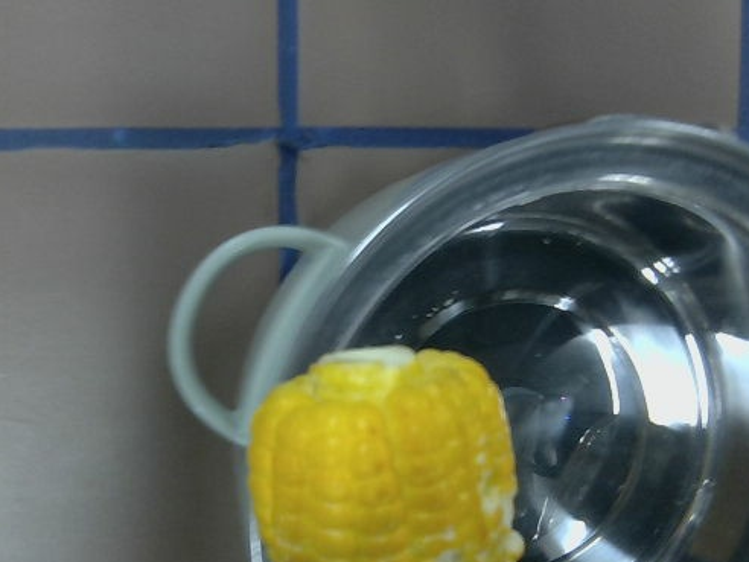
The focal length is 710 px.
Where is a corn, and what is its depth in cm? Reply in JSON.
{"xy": [382, 483], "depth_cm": 12.1}
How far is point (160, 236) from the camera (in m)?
0.328
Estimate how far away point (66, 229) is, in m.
0.323
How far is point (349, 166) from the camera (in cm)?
33.6
